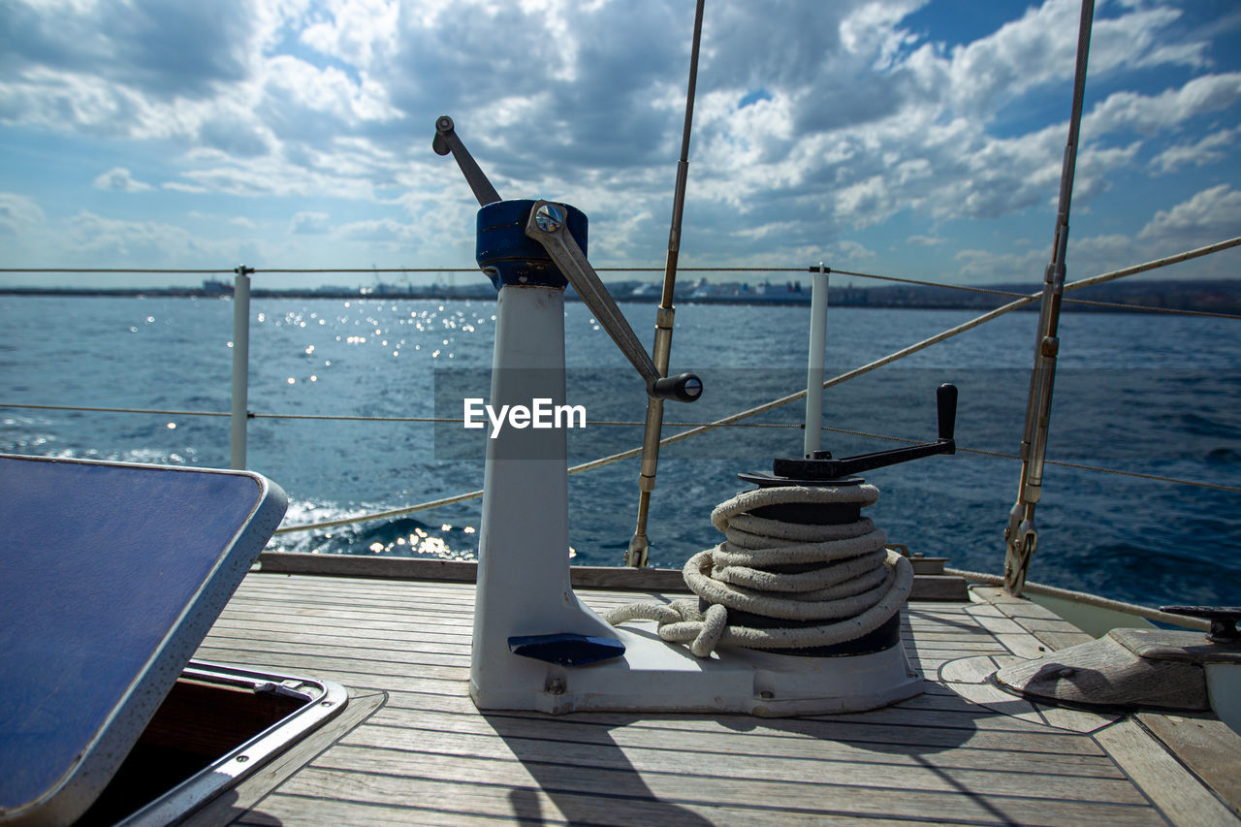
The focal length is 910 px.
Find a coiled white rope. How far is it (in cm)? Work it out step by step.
Position in the image: (784, 596)
Opposite edges: (603, 616), (899, 554)
Size in pixels = √((899 - 603)² + (616 - 554)²) = 302 px
Actual size ≈ 45.9 cm
Depth = focal length · actual size / size in pixels = 910 · 45.9 / 302 = 138.3 cm
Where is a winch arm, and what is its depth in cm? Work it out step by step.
Position in the image: (603, 301)
Opposite edges: (531, 208), (681, 400)
Size in pixels = √((681 - 531)² + (400 - 208)²) = 244 px
Actual size ≈ 34.4 cm
Depth = focal length · actual size / size in pixels = 910 · 34.4 / 244 = 128.3 cm
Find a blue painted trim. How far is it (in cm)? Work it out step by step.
Position in the image: (566, 649)
Opposite edges: (509, 646), (623, 651)
Size in pixels = √((623 - 509)² + (651 - 646)²) = 114 px
Actual size ≈ 16.8 cm
Depth = focal length · actual size / size in pixels = 910 · 16.8 / 114 = 134.1 cm
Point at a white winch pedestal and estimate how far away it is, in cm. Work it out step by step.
Position in the image: (541, 518)
Opposite edges: (437, 120), (681, 707)
Size in pixels = √((681 - 437)² + (707 - 120)²) = 636 px
Actual size ≈ 94.9 cm
Depth = focal length · actual size / size in pixels = 910 · 94.9 / 636 = 135.8 cm
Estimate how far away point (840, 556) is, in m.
1.363
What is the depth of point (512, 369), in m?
1.364
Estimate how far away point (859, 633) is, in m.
1.362
